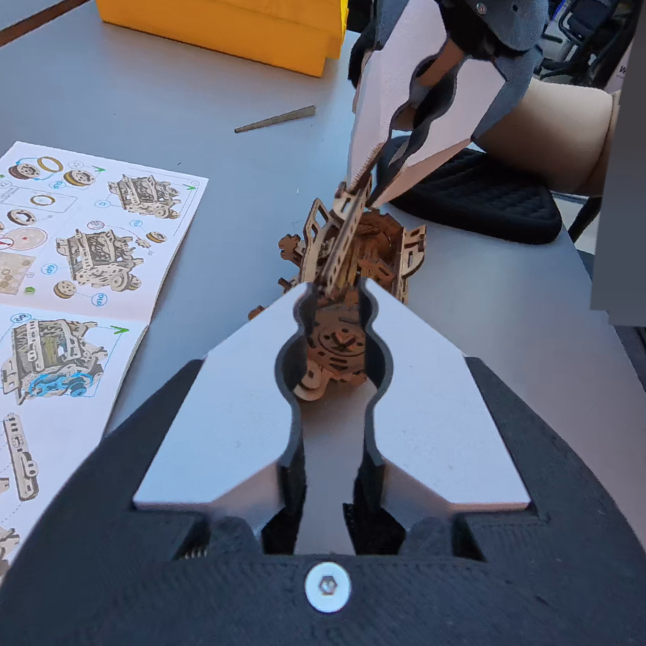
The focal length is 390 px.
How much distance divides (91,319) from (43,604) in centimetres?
19.2

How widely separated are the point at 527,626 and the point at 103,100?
0.456 metres

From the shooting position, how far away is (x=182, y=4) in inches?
17.23

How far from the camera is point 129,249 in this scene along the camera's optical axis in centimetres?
25.1

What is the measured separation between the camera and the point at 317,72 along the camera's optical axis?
0.480 meters

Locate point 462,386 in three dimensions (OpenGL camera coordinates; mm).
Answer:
(32, -14, -86)

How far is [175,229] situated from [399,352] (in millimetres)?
226

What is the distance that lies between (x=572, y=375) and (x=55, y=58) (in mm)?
545

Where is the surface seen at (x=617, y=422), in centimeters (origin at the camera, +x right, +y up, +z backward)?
(19.3, -6.5, -24.2)

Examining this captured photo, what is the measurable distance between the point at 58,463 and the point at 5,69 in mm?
387

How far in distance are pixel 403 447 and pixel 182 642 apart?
1.71 inches

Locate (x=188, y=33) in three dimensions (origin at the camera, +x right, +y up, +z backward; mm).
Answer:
(-157, 342, -463)

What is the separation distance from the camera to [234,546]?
0.193 feet

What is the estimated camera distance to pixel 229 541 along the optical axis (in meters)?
0.059

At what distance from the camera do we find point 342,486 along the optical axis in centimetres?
19.0

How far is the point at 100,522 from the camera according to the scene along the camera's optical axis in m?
0.064

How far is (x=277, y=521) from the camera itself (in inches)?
6.90

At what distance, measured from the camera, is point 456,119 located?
0.190m
